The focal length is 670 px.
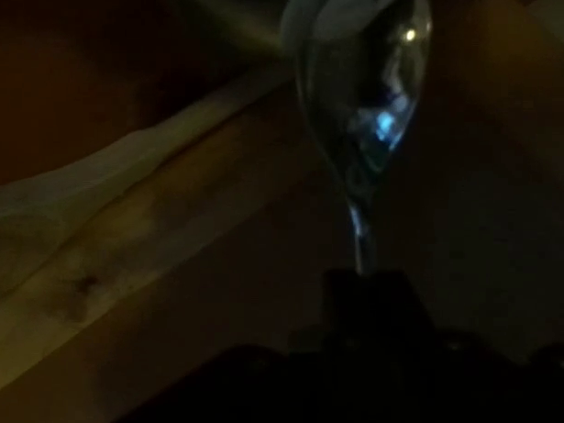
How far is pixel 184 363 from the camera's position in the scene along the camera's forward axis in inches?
10.33

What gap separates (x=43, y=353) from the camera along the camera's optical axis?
270 millimetres

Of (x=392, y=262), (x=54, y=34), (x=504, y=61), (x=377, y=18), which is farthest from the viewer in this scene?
(x=504, y=61)

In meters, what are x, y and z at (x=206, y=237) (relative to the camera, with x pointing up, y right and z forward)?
(-0.011, -0.031, 0.278)

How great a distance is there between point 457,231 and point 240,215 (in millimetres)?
87

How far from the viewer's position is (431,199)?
27.3 centimetres

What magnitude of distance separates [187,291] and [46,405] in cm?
7.2

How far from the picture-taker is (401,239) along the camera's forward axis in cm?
26.8

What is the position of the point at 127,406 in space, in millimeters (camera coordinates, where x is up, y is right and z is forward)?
(-77, -61, 260)

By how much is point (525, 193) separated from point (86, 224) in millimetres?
180

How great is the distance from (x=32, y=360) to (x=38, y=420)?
0.080ft

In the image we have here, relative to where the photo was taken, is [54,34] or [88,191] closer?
[54,34]

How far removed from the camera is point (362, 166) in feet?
0.53

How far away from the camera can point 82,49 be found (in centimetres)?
21.7

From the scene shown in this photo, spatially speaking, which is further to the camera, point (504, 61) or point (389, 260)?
point (504, 61)

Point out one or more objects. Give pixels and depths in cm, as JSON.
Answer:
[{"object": "silver spoon", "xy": [355, 93], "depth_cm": 16.0}]

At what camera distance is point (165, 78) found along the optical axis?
0.833ft

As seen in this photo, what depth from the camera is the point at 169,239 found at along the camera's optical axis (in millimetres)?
279
